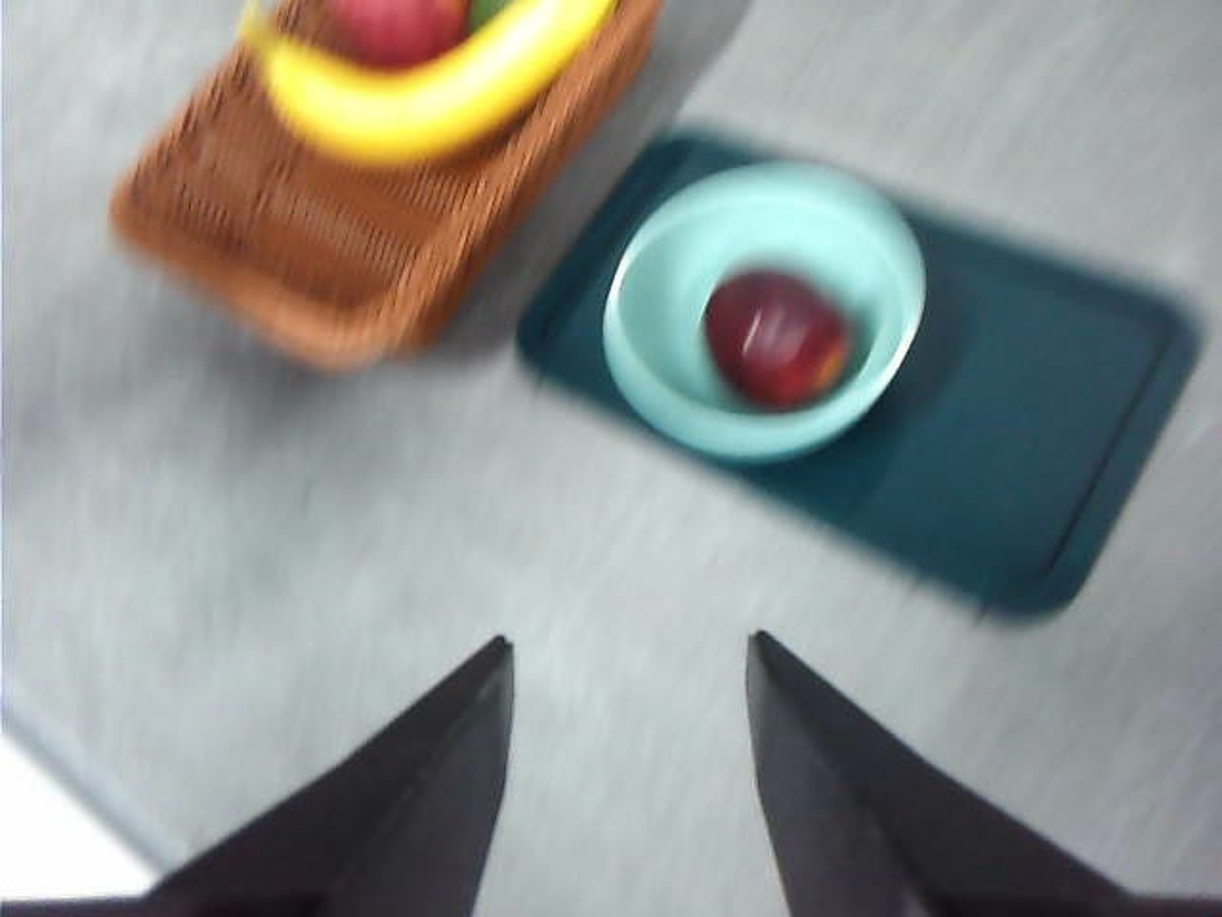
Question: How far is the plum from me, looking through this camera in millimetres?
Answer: 337 mm, roughly.

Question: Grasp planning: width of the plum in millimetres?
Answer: I'd estimate 61 mm.

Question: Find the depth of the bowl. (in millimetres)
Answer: Somewhere near 364 mm.

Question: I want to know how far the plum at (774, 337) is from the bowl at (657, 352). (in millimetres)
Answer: About 52 mm, straight-line.

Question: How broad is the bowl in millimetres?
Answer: 121 mm wide.

